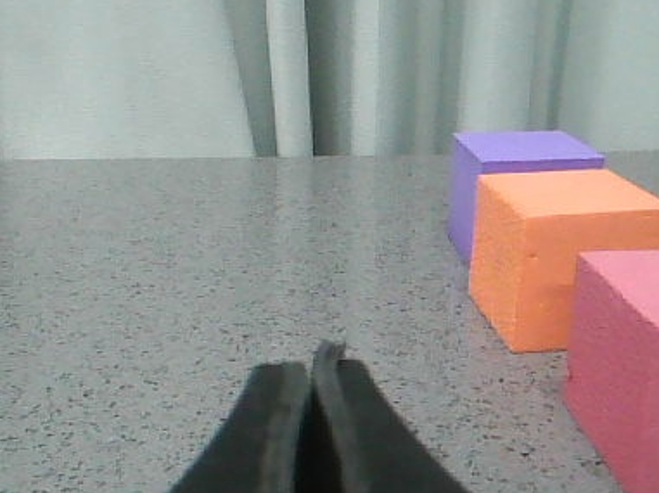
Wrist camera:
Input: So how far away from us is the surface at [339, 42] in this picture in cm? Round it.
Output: 65 centimetres
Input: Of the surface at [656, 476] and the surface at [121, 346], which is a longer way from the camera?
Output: the surface at [121, 346]
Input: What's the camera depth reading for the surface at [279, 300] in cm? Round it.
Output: 40 centimetres
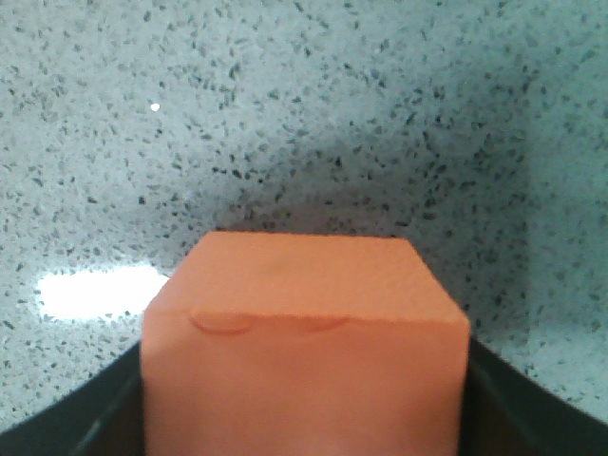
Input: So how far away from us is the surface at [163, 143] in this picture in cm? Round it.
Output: 14 centimetres
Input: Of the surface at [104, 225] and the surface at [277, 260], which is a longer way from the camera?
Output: the surface at [104, 225]
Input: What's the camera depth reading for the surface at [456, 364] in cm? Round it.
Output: 9 centimetres
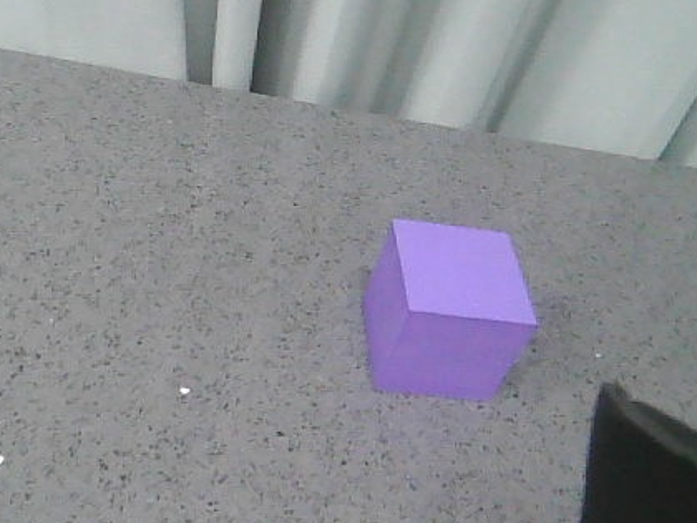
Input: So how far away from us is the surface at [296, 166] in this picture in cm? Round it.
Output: 51 centimetres
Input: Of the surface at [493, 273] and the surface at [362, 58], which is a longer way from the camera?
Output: the surface at [362, 58]
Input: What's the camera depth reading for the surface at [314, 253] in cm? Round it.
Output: 46 centimetres
